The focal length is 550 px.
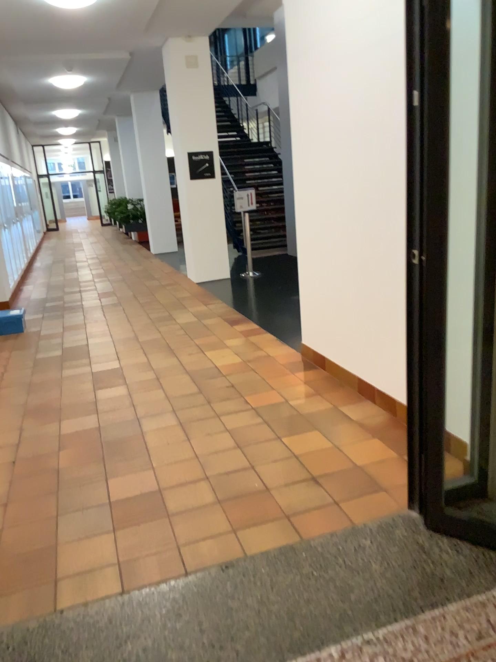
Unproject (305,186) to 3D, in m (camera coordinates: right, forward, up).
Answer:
(0.44, 4.16, 1.04)

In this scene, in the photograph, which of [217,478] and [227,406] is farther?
[227,406]

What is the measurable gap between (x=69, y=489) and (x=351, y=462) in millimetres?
1499

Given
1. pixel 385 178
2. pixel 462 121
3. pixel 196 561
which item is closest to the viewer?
pixel 196 561

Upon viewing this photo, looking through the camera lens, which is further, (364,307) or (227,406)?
(227,406)

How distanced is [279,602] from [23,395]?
310 cm

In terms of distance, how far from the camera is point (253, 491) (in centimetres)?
272

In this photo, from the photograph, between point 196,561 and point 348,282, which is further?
point 348,282

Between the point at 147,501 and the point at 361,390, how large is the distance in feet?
5.84

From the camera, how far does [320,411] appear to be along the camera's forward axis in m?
3.63

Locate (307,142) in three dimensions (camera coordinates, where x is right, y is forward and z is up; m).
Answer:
(0.44, 3.99, 1.32)

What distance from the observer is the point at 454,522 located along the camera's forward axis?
2.26 m

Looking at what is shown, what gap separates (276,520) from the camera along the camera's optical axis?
97.4 inches

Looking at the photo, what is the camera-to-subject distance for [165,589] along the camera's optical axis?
2111mm

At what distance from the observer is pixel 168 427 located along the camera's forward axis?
11.8 ft

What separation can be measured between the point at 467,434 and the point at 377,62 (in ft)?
6.78

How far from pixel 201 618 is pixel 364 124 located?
2712 mm

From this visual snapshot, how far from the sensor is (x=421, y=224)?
6.76 ft

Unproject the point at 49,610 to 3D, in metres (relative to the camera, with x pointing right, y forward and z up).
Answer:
(-0.75, 2.07, -1.08)

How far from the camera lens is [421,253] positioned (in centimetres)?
208

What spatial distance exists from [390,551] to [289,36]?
3.55m

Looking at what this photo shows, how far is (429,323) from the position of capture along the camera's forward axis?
7.05 ft

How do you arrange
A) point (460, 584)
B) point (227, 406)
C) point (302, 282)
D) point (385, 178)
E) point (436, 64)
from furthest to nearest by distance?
point (302, 282) → point (227, 406) → point (385, 178) → point (460, 584) → point (436, 64)
